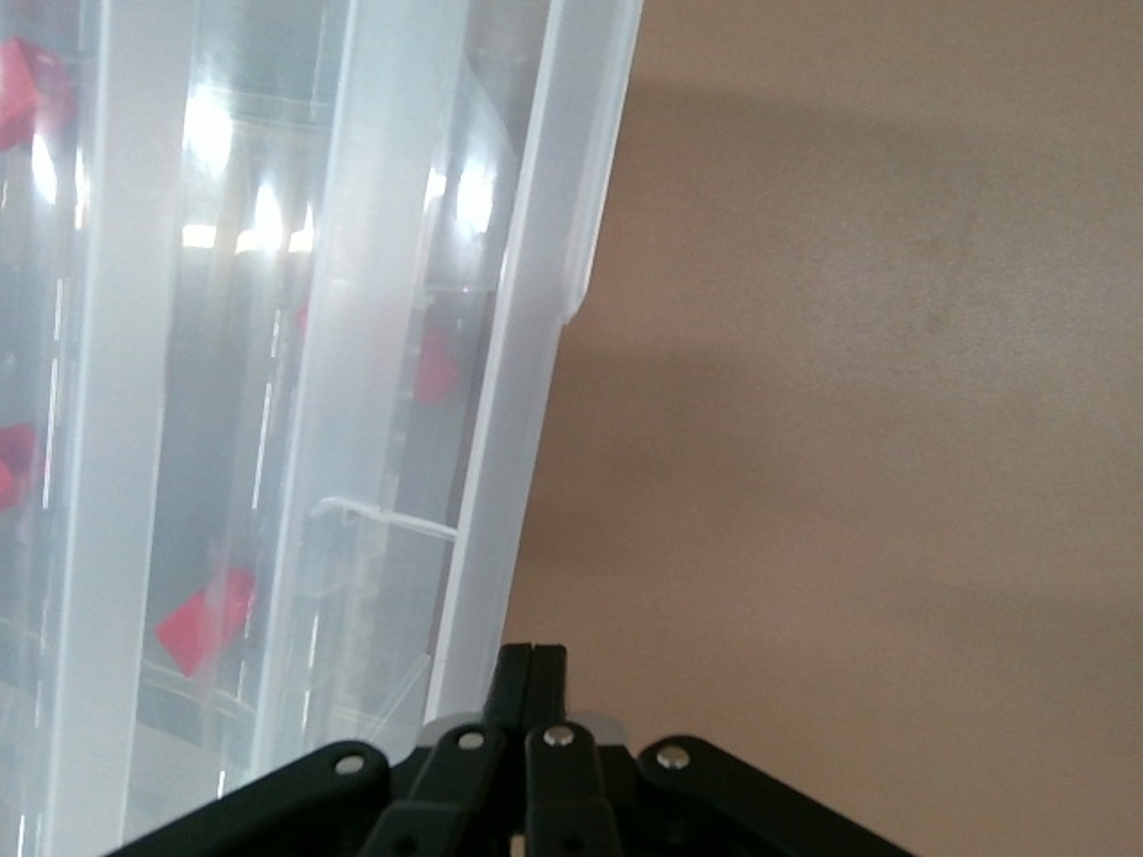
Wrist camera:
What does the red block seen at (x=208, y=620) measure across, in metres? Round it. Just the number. 0.02
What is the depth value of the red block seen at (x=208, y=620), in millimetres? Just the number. 206
